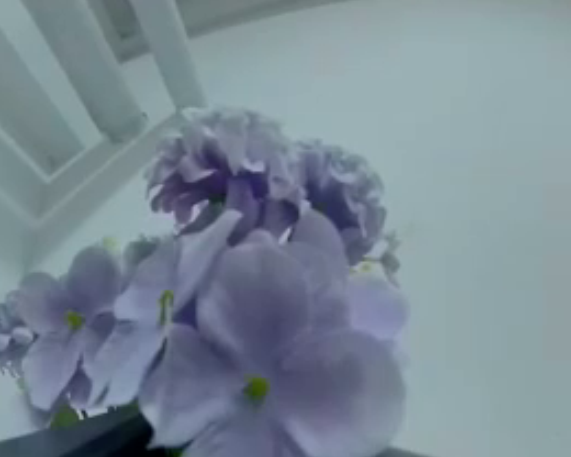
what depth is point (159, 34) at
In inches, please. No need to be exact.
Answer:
27 in
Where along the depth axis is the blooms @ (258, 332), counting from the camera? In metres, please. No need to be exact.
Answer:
0.08 m
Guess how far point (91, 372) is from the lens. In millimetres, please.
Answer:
80 mm
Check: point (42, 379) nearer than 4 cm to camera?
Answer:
No
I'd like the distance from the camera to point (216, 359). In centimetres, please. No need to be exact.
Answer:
8 cm
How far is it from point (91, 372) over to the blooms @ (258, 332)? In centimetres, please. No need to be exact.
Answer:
5 cm
